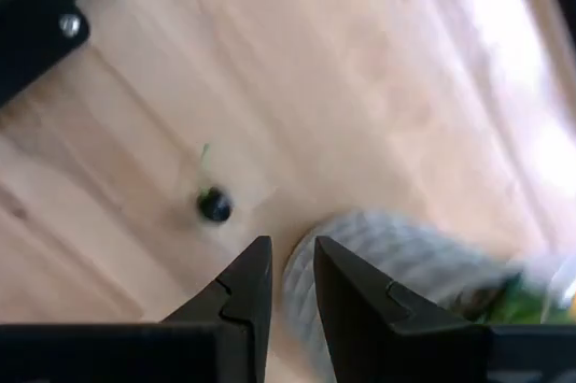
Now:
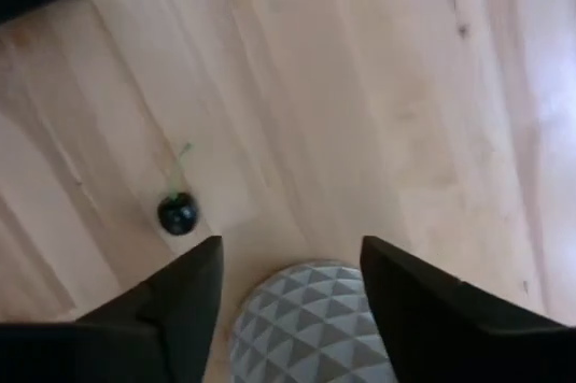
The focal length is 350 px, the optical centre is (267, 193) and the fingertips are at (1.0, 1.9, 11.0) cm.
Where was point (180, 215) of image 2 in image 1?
[217, 207]
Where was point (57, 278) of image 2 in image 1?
[126, 292]
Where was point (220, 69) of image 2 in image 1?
[215, 75]
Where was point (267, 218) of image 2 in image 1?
[285, 190]
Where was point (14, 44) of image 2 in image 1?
[37, 102]
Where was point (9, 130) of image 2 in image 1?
[51, 177]
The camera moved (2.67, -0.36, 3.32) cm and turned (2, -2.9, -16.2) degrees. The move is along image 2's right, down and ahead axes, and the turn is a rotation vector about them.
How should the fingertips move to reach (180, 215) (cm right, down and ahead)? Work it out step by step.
In image 1: (217, 207)
Lens distortion: small
Without the rotation = (217, 207) rotated by (-2, 2.9, 16.2) degrees = (231, 207)
Parallax in x = 231 - 180 = 51 px
Pixels from centre = 231 - 267 = -36 px
Depth = (focal length · move right - pixels from centre · move ahead) / parallax = (350 · 2.67 - (-36) · 3.32) / 51 = (934.5 - (-119.52)) / 51 = 1054.02 / 51 = 20.7 cm
Right of the camera = (x - centre x) · depth / focal length = (180 - 267) · 20.7 / 350 = -5.1 cm
Down from the camera = (y - centre y) · depth / focal length = (215 - 193) · 20.7 / 350 = 1.3 cm
From the fingertips = (right, down, depth) - fingertips = (-5.1, 1.3, 20.7) - (1.0, 1.9, 11.0) = (-6.1, -0.6, 9.7) cm
Would the fingertips close on that exact spot? no
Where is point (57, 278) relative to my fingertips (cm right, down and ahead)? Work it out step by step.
In image 1: (126, 292)
Lens distortion: small
Without the rotation = (126, 292) rotated by (-2, 2.9, 16.2) degrees = (122, 262)
Parallax in x = 122 - 57 = 65 px
Pixels from centre = 122 - 267 = -145 px
Depth = (focal length · move right - pixels from centre · move ahead) / parallax = (350 · 2.67 - (-145) · 3.32) / 65 = (934.5 - (-481.4)) / 65 = 1415.9 / 65 = 21.8 cm
Right of the camera = (x - centre x) · depth / focal length = (57 - 267) · 21.8 / 350 = -13.1 cm
Down from the camera = (y - centre y) · depth / focal length = (278 - 193) · 21.8 / 350 = 5.3 cm
From the fingertips = (right, down, depth) - fingertips = (-13.1, 5.3, 21.8) - (1.0, 1.9, 11.0) = (-14.1, 3.4, 10.8) cm
Would the fingertips close on that exact spot? no
